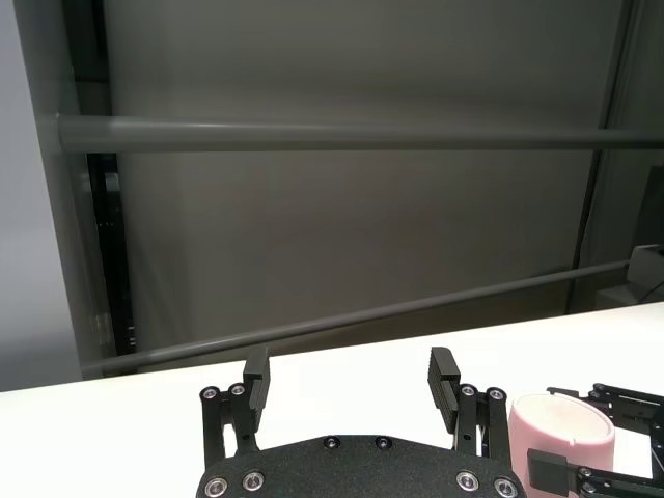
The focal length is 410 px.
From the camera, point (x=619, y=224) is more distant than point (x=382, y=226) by 33 cm.
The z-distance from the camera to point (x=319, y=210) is 88 cm.
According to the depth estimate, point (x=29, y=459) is 30 cm from the camera.
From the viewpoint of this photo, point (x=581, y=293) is 131 cm away.
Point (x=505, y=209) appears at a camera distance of 111 cm.
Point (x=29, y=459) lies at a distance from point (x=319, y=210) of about 66 cm.
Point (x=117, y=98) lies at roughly 70 cm from the camera.
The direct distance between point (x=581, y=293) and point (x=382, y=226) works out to 81 cm.
